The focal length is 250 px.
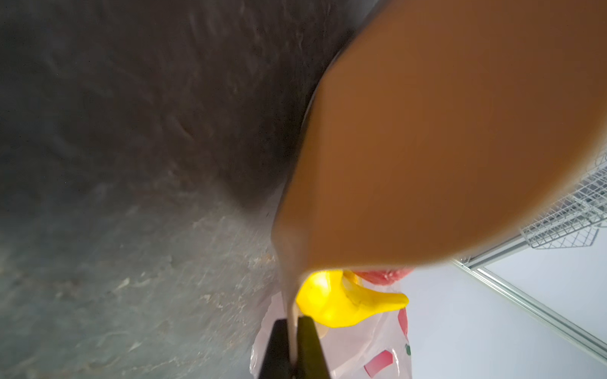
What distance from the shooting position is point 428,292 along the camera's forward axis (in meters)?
0.880

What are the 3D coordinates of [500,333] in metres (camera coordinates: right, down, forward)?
(0.610, 0.421, 0.841)

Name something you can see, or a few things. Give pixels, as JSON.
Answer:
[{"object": "banana", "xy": [344, 302]}, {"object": "bag", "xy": [380, 365]}, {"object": "dish", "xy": [470, 121]}]

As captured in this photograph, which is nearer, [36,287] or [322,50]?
[36,287]

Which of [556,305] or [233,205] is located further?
[556,305]

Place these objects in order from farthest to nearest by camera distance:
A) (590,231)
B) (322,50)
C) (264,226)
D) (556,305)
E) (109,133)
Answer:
1. (556,305)
2. (590,231)
3. (264,226)
4. (322,50)
5. (109,133)

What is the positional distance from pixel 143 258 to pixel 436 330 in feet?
3.171

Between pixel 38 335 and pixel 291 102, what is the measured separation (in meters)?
0.113

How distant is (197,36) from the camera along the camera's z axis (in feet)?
0.202

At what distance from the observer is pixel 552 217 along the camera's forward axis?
577 mm

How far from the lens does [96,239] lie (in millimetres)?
65

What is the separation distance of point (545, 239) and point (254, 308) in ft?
2.323

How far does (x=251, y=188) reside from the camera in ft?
0.418

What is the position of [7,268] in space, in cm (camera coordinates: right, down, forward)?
(-6.3, 1.6, 5.0)

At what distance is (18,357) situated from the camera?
0.062 metres

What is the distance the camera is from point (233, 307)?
0.664ft

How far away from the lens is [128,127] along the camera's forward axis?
5.8cm
